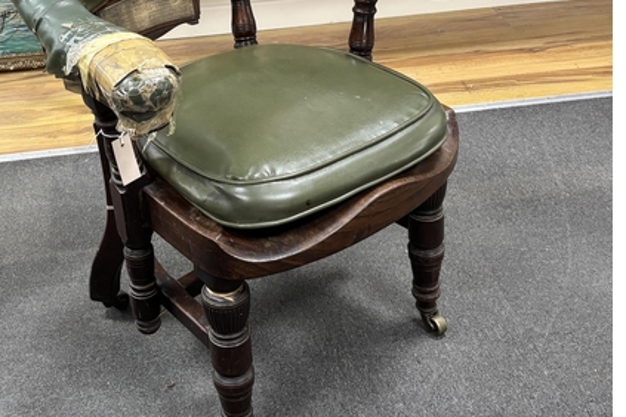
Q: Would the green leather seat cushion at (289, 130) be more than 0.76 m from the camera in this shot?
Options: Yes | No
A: Yes
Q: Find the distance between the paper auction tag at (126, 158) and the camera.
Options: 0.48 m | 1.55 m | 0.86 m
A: 1.55 m
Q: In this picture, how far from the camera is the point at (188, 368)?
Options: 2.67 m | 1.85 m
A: 1.85 m
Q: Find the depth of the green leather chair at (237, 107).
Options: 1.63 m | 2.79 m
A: 1.63 m
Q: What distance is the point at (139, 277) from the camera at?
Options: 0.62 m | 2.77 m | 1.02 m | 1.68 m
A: 1.68 m
